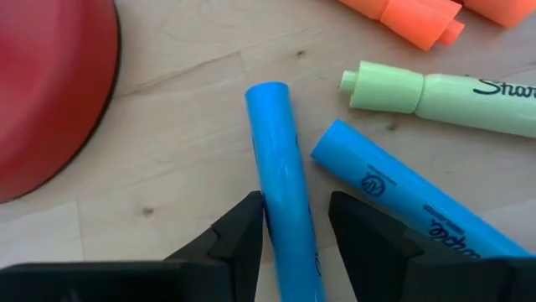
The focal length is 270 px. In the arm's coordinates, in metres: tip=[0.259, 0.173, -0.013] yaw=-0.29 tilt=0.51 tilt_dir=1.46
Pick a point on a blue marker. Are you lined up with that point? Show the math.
Blue marker: pixel (280, 168)
Spot straight below the gripper: (295, 201)
Error right in the picture ≈ -0.005 m
Error up in the picture ≈ 0.012 m
Picture right, in the arm's axes = (cos(yaw), sin(yaw)) = (cos(-0.29), sin(-0.29)) = (0.958, -0.286)
Picture up, in the arm's axes = (-sin(yaw), cos(yaw)) = (0.286, 0.958)
Move = error right · picture right + error up · picture up = -0.005 · (0.958, -0.286) + 0.012 · (0.286, 0.958) = (-0.001, 0.013) m
New position = tip + move = (0.259, 0.173) + (-0.001, 0.013) = (0.258, 0.186) m
Distance to move = √((-0.001)² + 0.013²) = 0.013 m
Lined up (within 0.02 m)? 0.013 < 0.02, so yes
